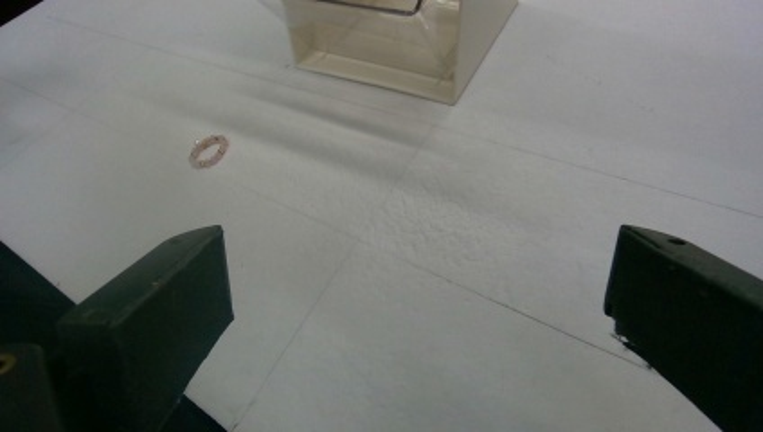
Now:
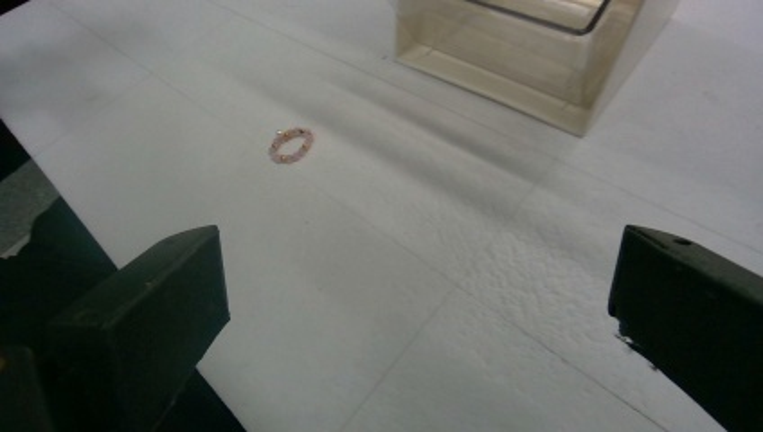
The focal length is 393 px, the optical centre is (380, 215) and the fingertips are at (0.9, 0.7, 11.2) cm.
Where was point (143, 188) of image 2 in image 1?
[75, 213]
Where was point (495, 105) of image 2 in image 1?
[383, 90]
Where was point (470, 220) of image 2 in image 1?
[366, 186]
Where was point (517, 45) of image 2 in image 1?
[398, 40]
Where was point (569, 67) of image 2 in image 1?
[430, 48]
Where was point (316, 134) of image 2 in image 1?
[230, 139]
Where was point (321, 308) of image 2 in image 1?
[244, 281]
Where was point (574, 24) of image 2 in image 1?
[409, 8]
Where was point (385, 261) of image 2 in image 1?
[297, 232]
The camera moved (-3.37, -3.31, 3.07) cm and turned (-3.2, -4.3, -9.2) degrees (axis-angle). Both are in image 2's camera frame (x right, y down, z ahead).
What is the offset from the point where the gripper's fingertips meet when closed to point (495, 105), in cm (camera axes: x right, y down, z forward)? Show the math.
Same point in image 1: (383, 90)
Lens distortion: small
With the camera's turn undone = (383, 90) rotated by (3.2, 4.3, 9.2) degrees = (435, 69)
Shift in x = 435 - 495 = -60 px
Pixels from centre = 435 - 380 = 55 px
Depth = (focal length × move right - pixels from centre × move ahead) / shift = (393 × (-3.37) - 55 × 3.07) / (-60) = (-1324.41 - 168.85) / (-60) = -1493.26 / (-60) = 24.9 cm
Right of the camera = (x - centre x) × depth / focal length = (495 - 380) × 24.9 / 393 = 7.3 cm
Down from the camera = (y - centre y) × depth / focal length = (105 - 215) × 24.9 / 393 = -7.0 cm
From the fingertips = (right, down, depth) - fingertips = (7.3, -7.0, 24.9) - (0.9, 0.7, 11.2) = (6.4, -7.7, 13.7) cm
Would the fingertips close on that exact spot? no
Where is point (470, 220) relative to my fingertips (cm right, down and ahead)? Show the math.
Same point in image 1: (366, 186)
Lens distortion: small
With the camera's turn undone = (366, 186) rotated by (3.2, 4.3, 9.2) degrees = (402, 164)
Shift in x = 402 - 470 = -68 px
Pixels from centre = 402 - 380 = 22 px
Depth = (focal length × move right - pixels from centre × move ahead) / shift = (393 × (-3.37) - 22 × 3.07) / (-68) = (-1324.41 - 67.54) / (-68) = -1391.95 / (-68) = 20.5 cm
Right of the camera = (x - centre x) × depth / focal length = (470 - 380) × 20.5 / 393 = 4.7 cm
Down from the camera = (y - centre y) × depth / focal length = (220 - 215) × 20.5 / 393 = 0.3 cm
From the fingertips = (right, down, depth) - fingertips = (4.7, 0.3, 20.5) - (0.9, 0.7, 11.2) = (3.8, -0.4, 9.3) cm
Would the fingertips close on that exact spot? no
